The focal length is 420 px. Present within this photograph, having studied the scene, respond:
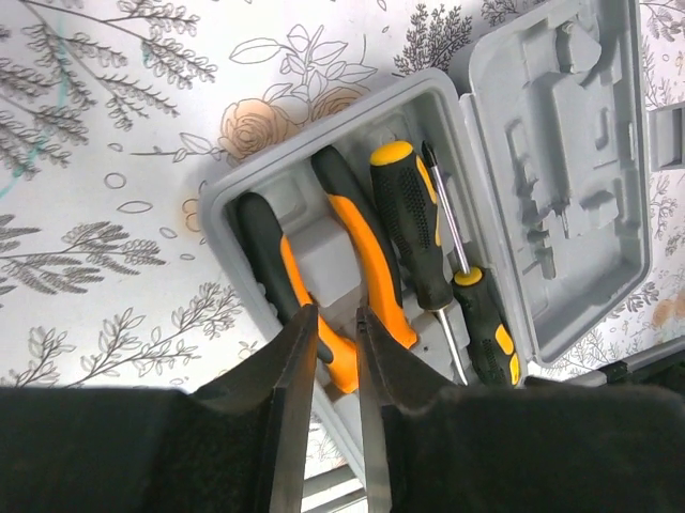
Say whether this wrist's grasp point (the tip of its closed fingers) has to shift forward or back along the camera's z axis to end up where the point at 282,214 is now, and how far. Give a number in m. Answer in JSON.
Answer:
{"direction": "forward", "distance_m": 0.023}

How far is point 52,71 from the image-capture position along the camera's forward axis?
0.434 feet

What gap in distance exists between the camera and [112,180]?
14.8 centimetres

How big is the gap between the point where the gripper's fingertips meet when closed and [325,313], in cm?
3.5

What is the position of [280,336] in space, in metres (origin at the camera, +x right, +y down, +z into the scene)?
(-0.017, 0.020, 0.113)

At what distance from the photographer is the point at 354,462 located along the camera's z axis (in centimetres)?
21.3

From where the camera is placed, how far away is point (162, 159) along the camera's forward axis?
0.153 m

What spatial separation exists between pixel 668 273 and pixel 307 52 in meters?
0.363

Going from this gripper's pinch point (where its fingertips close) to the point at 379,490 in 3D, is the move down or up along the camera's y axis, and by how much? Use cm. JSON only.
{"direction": "down", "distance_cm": 2.0}

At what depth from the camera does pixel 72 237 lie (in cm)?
14.6

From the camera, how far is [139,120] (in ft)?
0.481

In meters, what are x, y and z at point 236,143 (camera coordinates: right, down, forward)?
(-0.043, -0.047, 0.164)

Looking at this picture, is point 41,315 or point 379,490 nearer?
point 379,490

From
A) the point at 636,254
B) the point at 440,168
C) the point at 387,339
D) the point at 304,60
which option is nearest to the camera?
the point at 387,339

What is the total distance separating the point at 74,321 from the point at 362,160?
13.2 centimetres

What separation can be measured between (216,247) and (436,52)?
0.137 m

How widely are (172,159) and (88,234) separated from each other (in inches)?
1.59

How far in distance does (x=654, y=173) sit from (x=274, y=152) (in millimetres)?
302

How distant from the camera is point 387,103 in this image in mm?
166

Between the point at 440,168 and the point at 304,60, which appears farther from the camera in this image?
the point at 440,168

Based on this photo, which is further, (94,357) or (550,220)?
(550,220)

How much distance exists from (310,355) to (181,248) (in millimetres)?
76

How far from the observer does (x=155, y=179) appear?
6.06 inches

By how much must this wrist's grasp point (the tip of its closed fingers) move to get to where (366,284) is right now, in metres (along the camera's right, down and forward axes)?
(0.014, -0.008, 0.041)

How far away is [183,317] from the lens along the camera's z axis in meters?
0.172

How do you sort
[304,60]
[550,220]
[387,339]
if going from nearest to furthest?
[387,339]
[304,60]
[550,220]

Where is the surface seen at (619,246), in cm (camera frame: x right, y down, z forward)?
(20.6, -1.2, 30.9)
